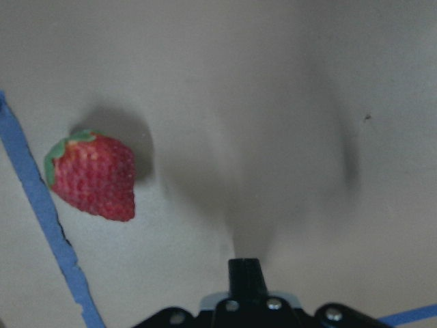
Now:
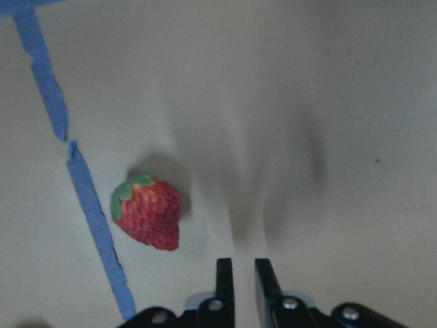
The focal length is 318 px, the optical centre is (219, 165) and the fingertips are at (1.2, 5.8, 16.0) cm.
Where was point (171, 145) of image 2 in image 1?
[123, 97]
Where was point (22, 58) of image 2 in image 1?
out of view
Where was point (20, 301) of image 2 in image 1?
out of view
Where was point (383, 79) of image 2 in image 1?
[378, 18]
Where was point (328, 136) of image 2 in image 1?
[312, 87]
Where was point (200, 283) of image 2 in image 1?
[166, 262]
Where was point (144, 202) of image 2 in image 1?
[81, 161]
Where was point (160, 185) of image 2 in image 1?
[103, 140]
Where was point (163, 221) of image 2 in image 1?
[108, 183]
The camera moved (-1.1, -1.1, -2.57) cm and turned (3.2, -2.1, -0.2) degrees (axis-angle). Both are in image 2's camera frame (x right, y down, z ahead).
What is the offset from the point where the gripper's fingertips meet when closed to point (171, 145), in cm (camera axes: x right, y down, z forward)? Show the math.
Match in image 1: (123, 97)
Lens distortion: small
Corrected for the turn = (123, 97) rotated by (-3.2, 2.1, 0.2) degrees = (137, 116)
Shift in x = 137 - 171 = -34 px
Pixels from centre = 137 - 219 = -82 px
Depth = (focal length · move right - pixels from centre · move ahead) / shift = (318 · (-1.1) - (-82) · (-2.57)) / (-34) = (-349.8 - 210.74) / (-34) = -560.54 / (-34) = 16.5 cm
Right of the camera = (x - centre x) · depth / focal length = (171 - 219) · 16.5 / 318 = -2.5 cm
Down from the camera = (y - centre y) · depth / focal length = (145 - 165) · 16.5 / 318 = -1.0 cm
Offset = (right, down, depth) - fingertips = (-2.5, -1.0, 16.5) - (1.2, 5.8, 16.0) = (-3.7, -6.8, 0.5) cm
If I closed now, would that point be between the fingertips? no
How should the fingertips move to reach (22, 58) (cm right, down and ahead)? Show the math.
Match in image 1: out of view, so can't triangulate
Depth by eye ≈ 14.2 cm
Right of the camera = (x - centre x) · depth / focal length = (22 - 219) · 14.2 / 318 = -8.8 cm
Down from the camera = (y - centre y) · depth / focal length = (58 - 165) · 14.2 / 318 = -4.8 cm
Offset = (right, down, depth) - fingertips = (-8.8, -4.8, 14.2) - (1.2, 5.8, 16.0) = (-10.0, -10.6, -1.8) cm
If I closed now, would that point be between the fingertips? no
